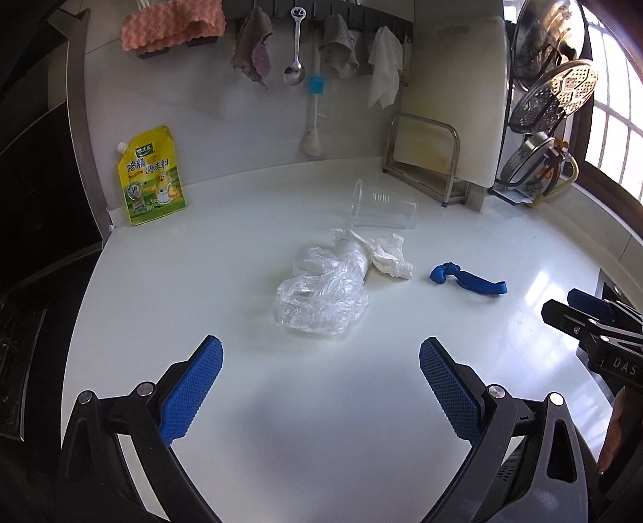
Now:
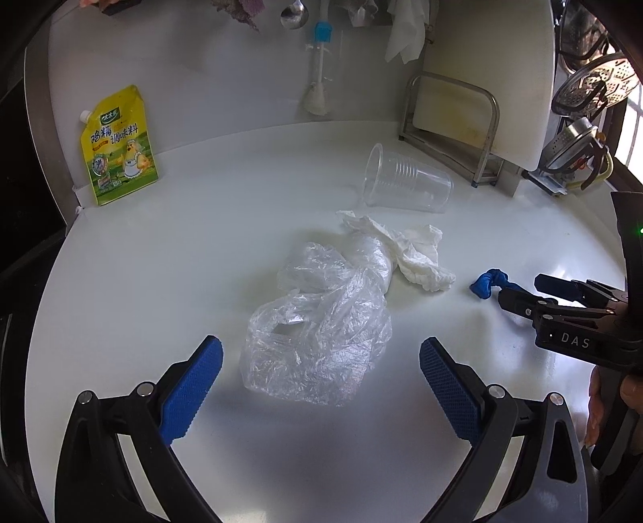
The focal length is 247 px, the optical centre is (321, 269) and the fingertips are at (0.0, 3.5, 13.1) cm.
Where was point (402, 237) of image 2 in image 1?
[373, 241]
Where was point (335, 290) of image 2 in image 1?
[329, 272]
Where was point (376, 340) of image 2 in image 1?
[357, 303]
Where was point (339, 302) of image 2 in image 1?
[332, 279]
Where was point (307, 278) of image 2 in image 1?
[311, 266]
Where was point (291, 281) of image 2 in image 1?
[301, 270]
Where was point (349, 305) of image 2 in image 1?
[338, 280]
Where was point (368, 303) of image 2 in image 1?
[351, 280]
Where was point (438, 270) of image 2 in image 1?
[398, 261]
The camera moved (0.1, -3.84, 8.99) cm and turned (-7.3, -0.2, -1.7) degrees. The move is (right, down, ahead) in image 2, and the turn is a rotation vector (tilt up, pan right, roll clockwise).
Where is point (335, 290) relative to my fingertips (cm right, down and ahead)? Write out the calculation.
Same point in image 1: (329, 272)
Lens distortion: small
Corrected for the turn = (329, 272) rotated by (7.3, 0.2, 1.7) degrees = (330, 241)
Shift in y = 241 - 290 = -49 px
Pixels from centre = 241 - 269 = -28 px
Depth = (focal length * move down - pixels from centre * move ahead) / shift = (247 * (-3.84) - (-28) * 8.99) / (-49) = (-948.48 - (-251.72)) / (-49) = -696.76 / (-49) = 14.2 cm
Right of the camera = (x - centre x) * depth / focal length = (335 - 321) * 14.2 / 247 = 0.8 cm
Down from the camera = (y - centre y) * depth / focal length = (290 - 269) * 14.2 / 247 = 1.2 cm
From the fingertips = (right, down, depth) - fingertips = (0.8, 1.2, 14.2) - (0.0, 3.5, 13.1) = (0.8, -2.3, 1.1) cm
Between the fingers? no
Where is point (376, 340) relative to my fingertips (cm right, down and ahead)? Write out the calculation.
Same point in image 1: (357, 303)
Lens distortion: small
Corrected for the turn = (357, 303) rotated by (7.3, 0.2, 1.7) degrees = (357, 272)
Shift in y = 272 - 340 = -68 px
Pixels from centre = 272 - 269 = 3 px
Depth = (focal length * move down - pixels from centre * move ahead) / shift = (247 * (-3.84) - 3 * 8.99) / (-68) = (-948.48 - 26.97) / (-68) = -975.45 / (-68) = 14.3 cm
Right of the camera: about 3.4 cm
Down from the camera: about 4.3 cm
From the fingertips = (right, down, depth) - fingertips = (3.4, 4.3, 14.3) - (0.0, 3.5, 13.1) = (3.4, 0.8, 1.2) cm
Between the fingers? maybe
